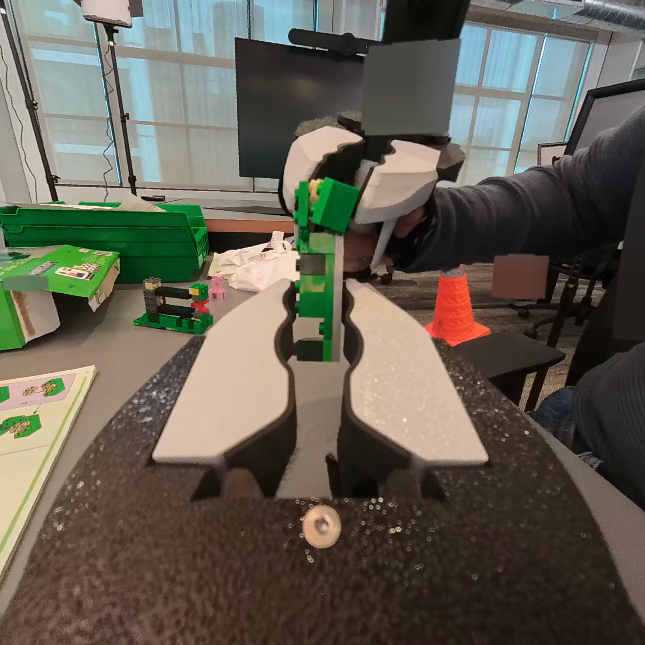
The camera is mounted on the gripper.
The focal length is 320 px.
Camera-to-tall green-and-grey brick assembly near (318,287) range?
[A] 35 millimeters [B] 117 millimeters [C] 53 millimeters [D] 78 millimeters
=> [B] 117 millimeters
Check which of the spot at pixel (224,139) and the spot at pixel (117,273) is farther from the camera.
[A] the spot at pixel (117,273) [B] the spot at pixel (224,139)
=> [B] the spot at pixel (224,139)
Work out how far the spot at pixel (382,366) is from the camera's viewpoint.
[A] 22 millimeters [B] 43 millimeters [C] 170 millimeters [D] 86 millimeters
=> [D] 86 millimeters
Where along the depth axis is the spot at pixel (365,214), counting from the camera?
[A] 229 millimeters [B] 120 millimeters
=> [B] 120 millimeters
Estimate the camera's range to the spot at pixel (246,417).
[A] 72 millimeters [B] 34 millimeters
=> [A] 72 millimeters
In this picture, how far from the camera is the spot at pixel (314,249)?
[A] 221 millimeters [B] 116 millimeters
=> [B] 116 millimeters
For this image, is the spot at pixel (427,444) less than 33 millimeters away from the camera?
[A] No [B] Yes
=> [A] No
